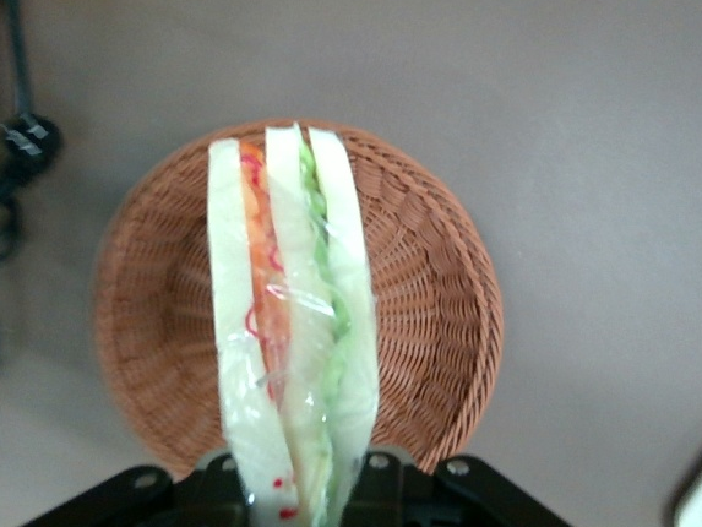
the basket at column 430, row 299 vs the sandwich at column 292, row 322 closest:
the sandwich
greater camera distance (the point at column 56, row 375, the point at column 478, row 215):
the point at column 56, row 375
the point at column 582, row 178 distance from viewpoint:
35 centimeters
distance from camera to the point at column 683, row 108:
34 centimeters
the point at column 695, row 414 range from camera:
37 centimeters
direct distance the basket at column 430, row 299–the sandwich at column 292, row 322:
26 centimeters
